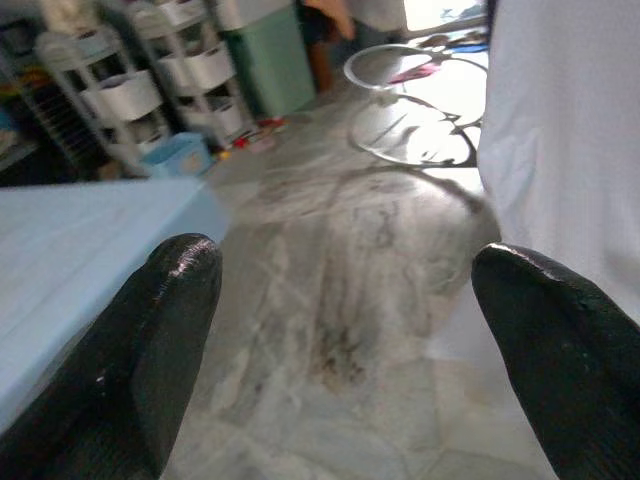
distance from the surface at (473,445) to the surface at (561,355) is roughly 856mm
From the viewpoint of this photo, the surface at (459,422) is 826mm away.
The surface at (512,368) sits 88mm from the camera.
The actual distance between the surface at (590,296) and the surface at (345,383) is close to 937mm.
